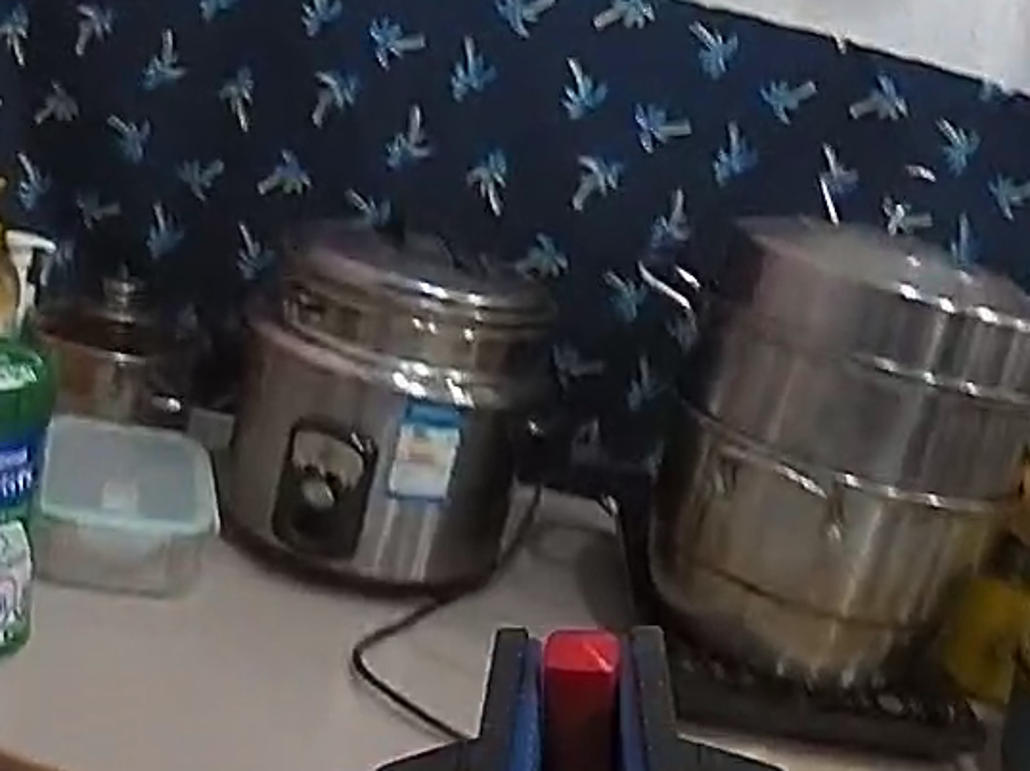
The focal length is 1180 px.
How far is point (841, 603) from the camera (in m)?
0.824
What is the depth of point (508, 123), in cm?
110.2
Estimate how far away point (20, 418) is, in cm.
63.3
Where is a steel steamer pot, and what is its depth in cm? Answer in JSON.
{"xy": [864, 452], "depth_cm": 80.1}
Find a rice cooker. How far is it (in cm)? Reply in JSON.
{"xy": [385, 433], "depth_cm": 86.4}
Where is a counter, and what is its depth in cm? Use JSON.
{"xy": [232, 739], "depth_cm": 67.2}
